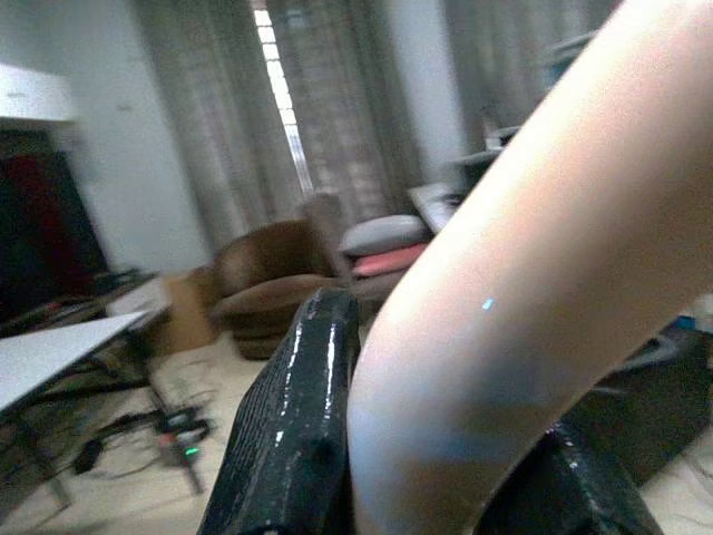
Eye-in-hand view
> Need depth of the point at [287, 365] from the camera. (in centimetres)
Around 6.5 centimetres
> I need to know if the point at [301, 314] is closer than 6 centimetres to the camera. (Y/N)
N
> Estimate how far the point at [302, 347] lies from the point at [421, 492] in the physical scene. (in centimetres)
Around 2.5 centimetres
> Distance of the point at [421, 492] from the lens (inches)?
Around 2.2 inches
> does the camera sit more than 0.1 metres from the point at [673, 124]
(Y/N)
N
